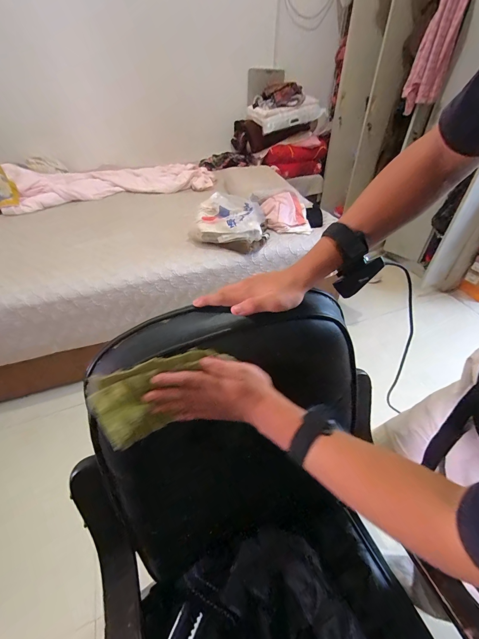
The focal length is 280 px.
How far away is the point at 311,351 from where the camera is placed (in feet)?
1.441

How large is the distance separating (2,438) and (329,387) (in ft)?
4.907

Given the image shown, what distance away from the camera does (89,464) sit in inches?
15.93

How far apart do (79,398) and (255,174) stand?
1920 millimetres

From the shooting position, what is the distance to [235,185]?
2.130 meters

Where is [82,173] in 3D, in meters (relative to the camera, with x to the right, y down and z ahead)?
(-1.091, -1.010, 1.952)

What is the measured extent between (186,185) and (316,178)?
123.1 centimetres

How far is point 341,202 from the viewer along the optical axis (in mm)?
2535

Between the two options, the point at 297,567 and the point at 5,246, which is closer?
the point at 297,567

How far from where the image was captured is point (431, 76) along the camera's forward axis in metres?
1.557

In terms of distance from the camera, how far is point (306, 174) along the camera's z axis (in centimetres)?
246.8

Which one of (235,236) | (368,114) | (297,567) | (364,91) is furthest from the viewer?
(364,91)

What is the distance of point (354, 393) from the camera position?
49.8 centimetres

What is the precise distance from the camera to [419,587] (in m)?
0.625

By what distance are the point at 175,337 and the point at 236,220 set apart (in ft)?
3.331

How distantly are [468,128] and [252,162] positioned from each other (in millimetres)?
2167

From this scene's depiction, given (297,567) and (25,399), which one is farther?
(25,399)

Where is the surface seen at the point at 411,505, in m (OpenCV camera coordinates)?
(0.166, 0.179, 0.271)

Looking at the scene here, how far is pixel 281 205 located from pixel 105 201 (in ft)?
3.751

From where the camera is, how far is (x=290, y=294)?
366 mm

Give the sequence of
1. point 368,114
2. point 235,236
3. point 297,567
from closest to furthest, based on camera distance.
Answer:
point 297,567
point 235,236
point 368,114

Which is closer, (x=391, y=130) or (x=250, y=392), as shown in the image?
(x=250, y=392)

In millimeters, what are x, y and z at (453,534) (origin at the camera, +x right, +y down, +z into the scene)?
(180, 181, 237)
